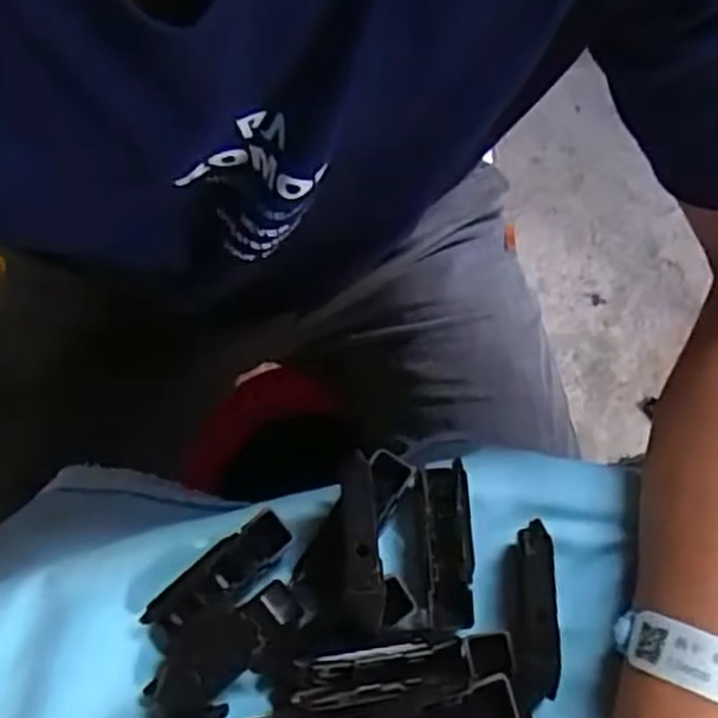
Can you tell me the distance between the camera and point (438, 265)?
2.108 ft

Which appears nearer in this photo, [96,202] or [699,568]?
[699,568]

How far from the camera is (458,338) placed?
0.628 metres

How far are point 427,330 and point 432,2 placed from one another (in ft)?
1.217

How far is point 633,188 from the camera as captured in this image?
4.312 feet

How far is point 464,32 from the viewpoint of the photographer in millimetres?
298

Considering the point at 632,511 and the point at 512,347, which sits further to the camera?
the point at 512,347

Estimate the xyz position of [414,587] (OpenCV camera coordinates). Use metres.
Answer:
(0.023, 0.093, 0.336)

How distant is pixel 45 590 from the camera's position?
34.1cm

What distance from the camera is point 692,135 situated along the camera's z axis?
1.065 feet

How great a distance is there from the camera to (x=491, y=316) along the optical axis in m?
0.636

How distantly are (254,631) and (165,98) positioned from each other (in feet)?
0.683

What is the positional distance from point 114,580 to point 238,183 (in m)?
0.191

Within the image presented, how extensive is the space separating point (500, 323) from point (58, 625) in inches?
15.90

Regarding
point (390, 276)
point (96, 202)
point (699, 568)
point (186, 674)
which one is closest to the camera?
point (699, 568)

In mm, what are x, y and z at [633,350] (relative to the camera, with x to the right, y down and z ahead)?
(414, -13, 1247)

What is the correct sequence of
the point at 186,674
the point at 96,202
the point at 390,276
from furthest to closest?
the point at 390,276
the point at 96,202
the point at 186,674

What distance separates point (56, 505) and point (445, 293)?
324 mm

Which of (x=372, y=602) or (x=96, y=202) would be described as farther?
(x=96, y=202)

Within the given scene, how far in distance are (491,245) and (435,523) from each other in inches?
14.38

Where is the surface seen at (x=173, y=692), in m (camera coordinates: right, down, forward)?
(-0.073, 0.131, 0.324)

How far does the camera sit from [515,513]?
13.69 inches

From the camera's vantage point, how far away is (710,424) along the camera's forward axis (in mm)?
317
